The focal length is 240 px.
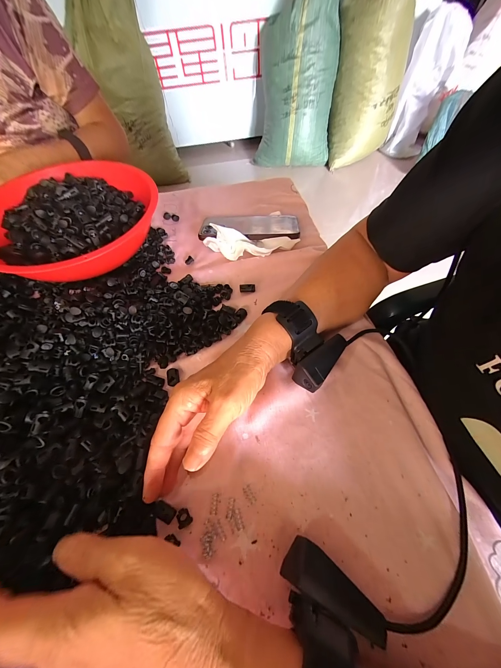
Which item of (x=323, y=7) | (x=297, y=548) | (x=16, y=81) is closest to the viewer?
(x=297, y=548)

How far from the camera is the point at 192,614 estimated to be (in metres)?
0.13

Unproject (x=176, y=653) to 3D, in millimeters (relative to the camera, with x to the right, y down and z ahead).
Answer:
(-38, 165, 123)

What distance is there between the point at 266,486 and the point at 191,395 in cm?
11.9

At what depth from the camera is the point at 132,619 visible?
12.6 cm

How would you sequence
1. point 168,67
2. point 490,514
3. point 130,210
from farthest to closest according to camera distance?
point 168,67 > point 130,210 > point 490,514

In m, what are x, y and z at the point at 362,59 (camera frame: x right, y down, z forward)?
(0.533, -1.309, 1.134)

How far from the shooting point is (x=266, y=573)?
19.9 centimetres

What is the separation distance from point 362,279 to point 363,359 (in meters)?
0.10

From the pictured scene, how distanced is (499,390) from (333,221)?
1.64 m

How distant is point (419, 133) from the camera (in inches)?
55.89

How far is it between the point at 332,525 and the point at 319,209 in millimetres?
1665

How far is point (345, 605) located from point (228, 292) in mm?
321

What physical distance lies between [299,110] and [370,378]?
1.54 m

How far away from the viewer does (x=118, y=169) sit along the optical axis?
38.9 cm

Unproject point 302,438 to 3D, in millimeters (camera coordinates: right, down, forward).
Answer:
(55, 109, 249)

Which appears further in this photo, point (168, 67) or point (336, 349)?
point (168, 67)

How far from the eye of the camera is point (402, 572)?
7.71 inches

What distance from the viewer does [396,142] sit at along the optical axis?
4.669 ft

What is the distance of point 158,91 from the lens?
1186 millimetres

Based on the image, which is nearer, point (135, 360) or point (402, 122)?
point (135, 360)

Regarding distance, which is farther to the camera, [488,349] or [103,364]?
[103,364]

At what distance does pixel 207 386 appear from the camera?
0.663ft
